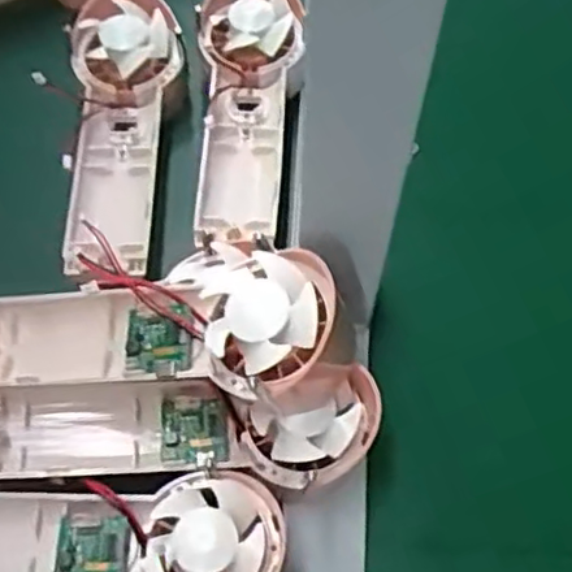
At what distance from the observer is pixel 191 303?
0.340 m

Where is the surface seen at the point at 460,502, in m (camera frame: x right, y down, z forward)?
(0.104, 0.129, 0.463)

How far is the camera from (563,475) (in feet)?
1.483

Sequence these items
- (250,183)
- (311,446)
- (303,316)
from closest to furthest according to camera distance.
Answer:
1. (303,316)
2. (311,446)
3. (250,183)

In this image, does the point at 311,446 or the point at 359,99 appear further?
the point at 359,99

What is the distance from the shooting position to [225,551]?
314mm

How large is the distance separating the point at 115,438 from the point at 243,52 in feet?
0.750

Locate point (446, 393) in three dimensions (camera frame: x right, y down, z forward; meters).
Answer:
(0.092, 0.061, 0.446)

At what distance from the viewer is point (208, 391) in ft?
1.179

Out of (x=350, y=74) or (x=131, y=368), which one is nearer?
(x=131, y=368)

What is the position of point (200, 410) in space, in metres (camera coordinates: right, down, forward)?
(-0.039, 0.057, 0.359)

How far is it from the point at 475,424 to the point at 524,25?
290 mm

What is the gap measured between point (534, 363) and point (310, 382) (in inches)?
5.94

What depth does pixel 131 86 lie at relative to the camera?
0.444 metres

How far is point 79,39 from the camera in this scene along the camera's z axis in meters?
0.441

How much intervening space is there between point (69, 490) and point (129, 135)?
19.5 cm

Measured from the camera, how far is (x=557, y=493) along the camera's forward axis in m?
0.455

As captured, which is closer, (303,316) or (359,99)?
(303,316)

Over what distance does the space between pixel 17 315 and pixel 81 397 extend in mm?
47

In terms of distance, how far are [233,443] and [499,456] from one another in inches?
7.00

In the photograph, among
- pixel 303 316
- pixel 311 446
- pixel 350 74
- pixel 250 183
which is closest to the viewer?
pixel 303 316

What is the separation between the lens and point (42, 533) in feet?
1.118

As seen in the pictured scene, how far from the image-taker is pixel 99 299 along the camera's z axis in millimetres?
350
